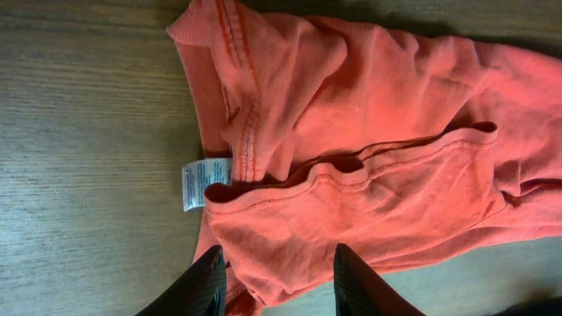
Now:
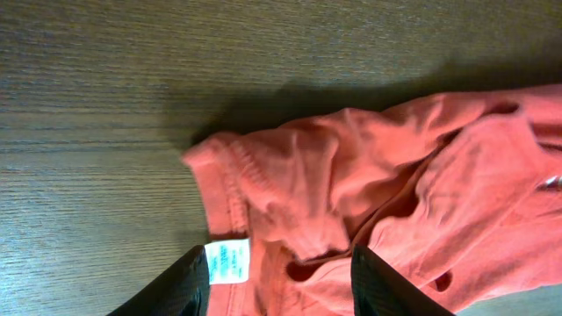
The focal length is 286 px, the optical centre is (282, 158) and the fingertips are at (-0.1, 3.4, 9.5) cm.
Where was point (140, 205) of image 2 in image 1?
[131, 109]
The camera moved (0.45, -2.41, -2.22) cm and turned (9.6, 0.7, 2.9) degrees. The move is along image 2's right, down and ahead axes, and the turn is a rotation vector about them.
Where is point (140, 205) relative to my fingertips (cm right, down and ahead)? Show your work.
Match in image 1: (131, 109)
Lens distortion: small
With the camera's turn undone = (131, 109) rotated by (-9.6, -0.7, -2.9) degrees = (127, 165)
Shift in y = 165 - 205 = -40 px
Pixels from centre = 165 - 158 = 7 px
Depth = (focal length × move down - pixels from centre × move ahead) / shift = (286 × (-2.41) - 7 × (-2.22)) / (-40) = (-689.26 - (-15.54)) / (-40) = -673.72 / (-40) = 16.8 cm
Right of the camera = (x - centre x) × depth / focal length = (140 - 282) × 16.8 / 286 = -8.3 cm
Down from the camera = (y - centre y) × depth / focal length = (205 - 158) × 16.8 / 286 = 2.8 cm
From the fingertips = (right, down, depth) - fingertips = (-8.3, 2.8, 16.8) - (-0.1, 3.4, 9.5) = (-8.2, -0.6, 7.3) cm
Between the fingers? no
